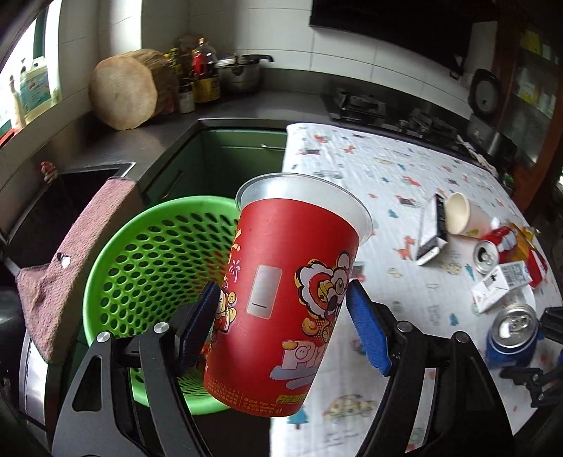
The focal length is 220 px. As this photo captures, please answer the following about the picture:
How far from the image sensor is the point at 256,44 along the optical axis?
795 mm

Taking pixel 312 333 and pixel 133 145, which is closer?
pixel 312 333

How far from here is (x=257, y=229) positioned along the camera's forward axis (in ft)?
0.34

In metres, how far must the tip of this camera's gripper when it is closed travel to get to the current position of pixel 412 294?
0.18

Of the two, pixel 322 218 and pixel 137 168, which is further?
pixel 137 168

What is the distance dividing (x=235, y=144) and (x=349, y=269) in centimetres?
67.5

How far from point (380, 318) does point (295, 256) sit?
0.153 ft

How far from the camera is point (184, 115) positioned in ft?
2.10

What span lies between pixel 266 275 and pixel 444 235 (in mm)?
263

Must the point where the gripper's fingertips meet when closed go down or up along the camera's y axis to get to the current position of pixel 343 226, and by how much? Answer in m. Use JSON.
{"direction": "up", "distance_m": 0.035}

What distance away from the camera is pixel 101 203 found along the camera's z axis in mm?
308

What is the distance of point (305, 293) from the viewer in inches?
3.53

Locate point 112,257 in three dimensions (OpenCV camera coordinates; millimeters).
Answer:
(-230, 40, 223)

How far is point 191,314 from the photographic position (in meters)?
0.08

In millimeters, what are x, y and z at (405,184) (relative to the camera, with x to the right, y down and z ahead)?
(247, -87, 385)

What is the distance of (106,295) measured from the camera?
200mm

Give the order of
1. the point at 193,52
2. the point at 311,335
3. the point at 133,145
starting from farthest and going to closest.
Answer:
the point at 193,52 → the point at 133,145 → the point at 311,335

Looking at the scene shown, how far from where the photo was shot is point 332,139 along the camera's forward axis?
0.49m

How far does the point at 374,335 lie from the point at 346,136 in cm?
54.0

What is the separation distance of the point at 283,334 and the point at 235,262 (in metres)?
0.04

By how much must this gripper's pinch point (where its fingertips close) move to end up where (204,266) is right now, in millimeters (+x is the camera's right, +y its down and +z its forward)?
(-143, 37, 241)

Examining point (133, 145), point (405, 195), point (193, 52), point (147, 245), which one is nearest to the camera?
point (147, 245)

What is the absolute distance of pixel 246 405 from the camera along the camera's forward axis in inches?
2.81

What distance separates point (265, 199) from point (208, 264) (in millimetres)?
302

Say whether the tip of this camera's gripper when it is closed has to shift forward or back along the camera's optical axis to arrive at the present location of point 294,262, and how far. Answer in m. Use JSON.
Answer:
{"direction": "back", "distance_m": 0.038}

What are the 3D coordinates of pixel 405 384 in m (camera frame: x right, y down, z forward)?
(0.037, 0.047, 0.045)

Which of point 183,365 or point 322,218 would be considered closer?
point 183,365
